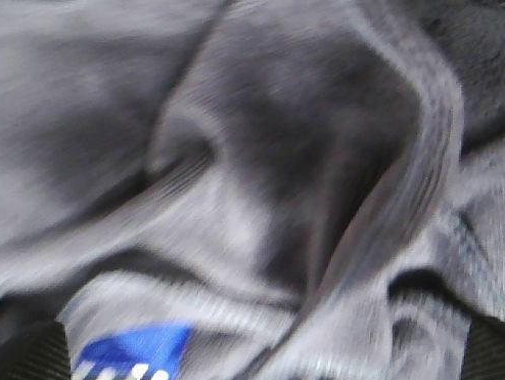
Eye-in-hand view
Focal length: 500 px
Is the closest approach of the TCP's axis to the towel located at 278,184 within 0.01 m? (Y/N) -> N
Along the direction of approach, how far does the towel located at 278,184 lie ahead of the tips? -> ~0.06 m
